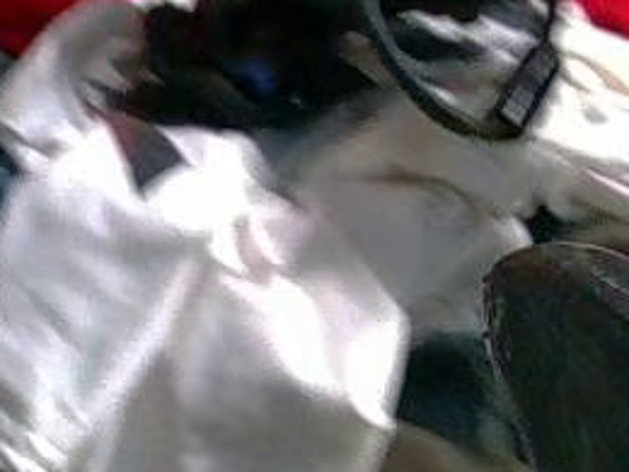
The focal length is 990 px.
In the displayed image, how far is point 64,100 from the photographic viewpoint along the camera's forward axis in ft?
1.014

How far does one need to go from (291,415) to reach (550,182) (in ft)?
0.419

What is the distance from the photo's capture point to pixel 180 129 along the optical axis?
31.3 cm

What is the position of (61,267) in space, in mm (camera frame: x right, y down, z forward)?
(-71, 9, 270)

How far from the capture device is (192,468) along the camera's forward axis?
0.276m

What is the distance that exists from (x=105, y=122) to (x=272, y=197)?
0.195 ft

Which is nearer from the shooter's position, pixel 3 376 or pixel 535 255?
pixel 535 255

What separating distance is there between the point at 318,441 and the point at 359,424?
13 mm

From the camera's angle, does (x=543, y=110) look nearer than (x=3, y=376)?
No

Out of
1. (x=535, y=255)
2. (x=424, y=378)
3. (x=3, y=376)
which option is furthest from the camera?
(x=424, y=378)

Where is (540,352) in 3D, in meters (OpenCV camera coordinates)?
(0.021, 0.011, 0.099)

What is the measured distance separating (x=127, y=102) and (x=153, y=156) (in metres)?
0.031

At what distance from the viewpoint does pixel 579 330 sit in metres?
0.091

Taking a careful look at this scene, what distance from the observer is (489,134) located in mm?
321

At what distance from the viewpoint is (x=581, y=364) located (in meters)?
0.090

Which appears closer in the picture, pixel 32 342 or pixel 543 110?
pixel 32 342

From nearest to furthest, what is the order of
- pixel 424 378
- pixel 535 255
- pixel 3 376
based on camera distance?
pixel 535 255 → pixel 3 376 → pixel 424 378

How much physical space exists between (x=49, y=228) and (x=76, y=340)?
3.3 centimetres

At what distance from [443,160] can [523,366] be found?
22.1 centimetres

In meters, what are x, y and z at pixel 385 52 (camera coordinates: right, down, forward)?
(0.020, -0.055, 0.298)

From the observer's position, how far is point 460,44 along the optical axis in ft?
1.183

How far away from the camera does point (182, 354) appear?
0.895ft

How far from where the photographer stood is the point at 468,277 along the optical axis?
1.042 ft
